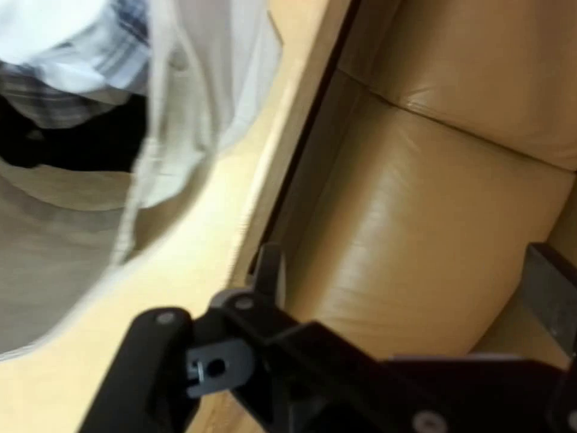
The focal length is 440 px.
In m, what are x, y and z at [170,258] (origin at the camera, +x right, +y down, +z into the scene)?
(-0.192, 0.069, 0.746)

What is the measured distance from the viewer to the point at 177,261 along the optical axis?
0.752 metres

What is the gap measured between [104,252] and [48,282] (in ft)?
0.174

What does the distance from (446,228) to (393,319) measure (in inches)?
8.80

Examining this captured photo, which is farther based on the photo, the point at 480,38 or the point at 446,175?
the point at 446,175

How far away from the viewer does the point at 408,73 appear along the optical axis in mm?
704

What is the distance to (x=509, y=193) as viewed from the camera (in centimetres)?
82.8

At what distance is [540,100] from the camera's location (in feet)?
2.418

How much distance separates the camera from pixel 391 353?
960 mm

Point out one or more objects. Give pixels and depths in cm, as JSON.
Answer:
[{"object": "pale wooden counter", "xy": [218, 216], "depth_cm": 72.8}]

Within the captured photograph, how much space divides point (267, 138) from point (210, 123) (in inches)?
16.84

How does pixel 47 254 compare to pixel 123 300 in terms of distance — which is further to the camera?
pixel 123 300

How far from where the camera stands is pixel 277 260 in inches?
5.71

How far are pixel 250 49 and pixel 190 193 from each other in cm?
32.9

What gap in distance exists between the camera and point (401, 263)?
2.773 feet

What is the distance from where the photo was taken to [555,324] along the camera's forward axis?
0.133 metres

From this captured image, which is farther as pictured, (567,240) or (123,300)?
(567,240)

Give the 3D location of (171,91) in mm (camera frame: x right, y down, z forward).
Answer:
(-64, -69, 249)
